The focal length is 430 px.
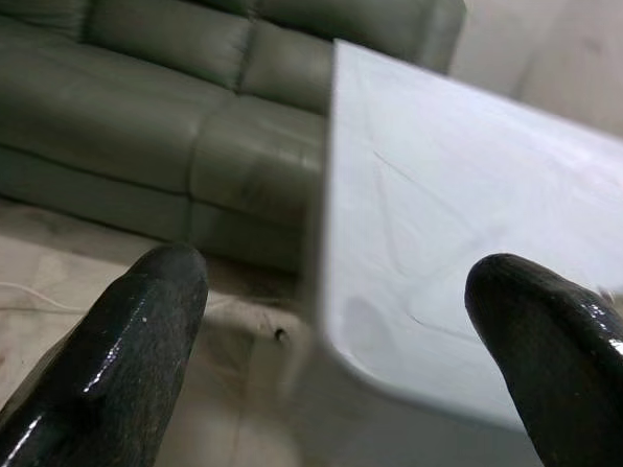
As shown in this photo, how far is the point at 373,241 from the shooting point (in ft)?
0.701

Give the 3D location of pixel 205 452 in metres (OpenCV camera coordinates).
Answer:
(-0.208, 0.431, 0.835)

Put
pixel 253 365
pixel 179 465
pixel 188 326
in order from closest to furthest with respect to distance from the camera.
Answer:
pixel 188 326
pixel 179 465
pixel 253 365

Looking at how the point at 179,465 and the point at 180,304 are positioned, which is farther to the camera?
the point at 179,465

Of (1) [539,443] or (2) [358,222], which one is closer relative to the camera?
(1) [539,443]

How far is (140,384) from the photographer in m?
0.066

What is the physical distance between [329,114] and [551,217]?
8.13 inches

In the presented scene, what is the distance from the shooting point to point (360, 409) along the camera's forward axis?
0.136 metres

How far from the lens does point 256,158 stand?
3.209 ft

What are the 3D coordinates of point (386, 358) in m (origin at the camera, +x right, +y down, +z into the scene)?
(0.026, 0.043, 0.147)

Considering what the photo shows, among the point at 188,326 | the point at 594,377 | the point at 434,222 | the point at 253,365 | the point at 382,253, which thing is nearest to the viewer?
the point at 594,377

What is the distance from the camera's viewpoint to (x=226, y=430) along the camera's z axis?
876mm

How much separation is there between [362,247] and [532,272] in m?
0.121

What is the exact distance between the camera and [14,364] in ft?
2.805

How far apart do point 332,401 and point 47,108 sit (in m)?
1.013

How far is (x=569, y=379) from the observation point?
0.068m

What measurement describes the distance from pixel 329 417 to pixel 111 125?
3.116ft

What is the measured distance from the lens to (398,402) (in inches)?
5.27

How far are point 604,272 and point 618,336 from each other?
0.872 feet

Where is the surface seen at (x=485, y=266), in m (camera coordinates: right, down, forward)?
(0.040, 0.008, 0.098)

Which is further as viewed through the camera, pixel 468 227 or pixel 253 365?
pixel 253 365

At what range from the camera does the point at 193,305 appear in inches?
3.62

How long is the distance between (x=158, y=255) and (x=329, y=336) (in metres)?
0.074
